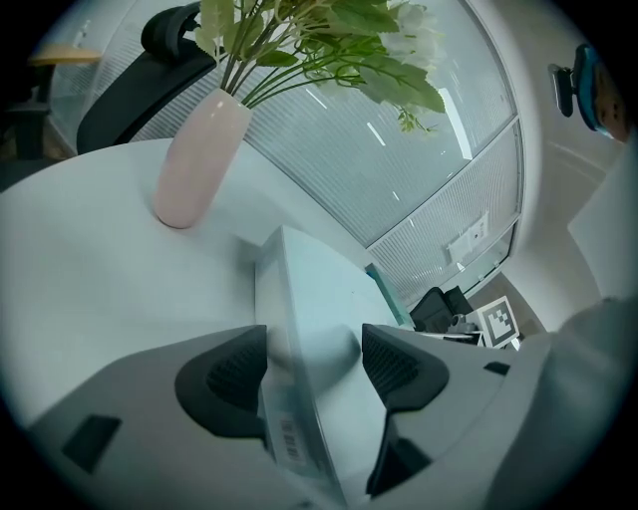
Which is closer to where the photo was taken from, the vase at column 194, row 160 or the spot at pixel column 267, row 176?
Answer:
the vase at column 194, row 160
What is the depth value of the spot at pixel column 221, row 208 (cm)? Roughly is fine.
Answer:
20 cm
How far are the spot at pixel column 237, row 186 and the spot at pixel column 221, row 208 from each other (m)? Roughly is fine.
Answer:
0.10 m
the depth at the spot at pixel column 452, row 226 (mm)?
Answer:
977 mm
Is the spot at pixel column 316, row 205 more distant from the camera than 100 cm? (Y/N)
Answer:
N
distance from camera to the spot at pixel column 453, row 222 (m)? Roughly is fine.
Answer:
0.95 m
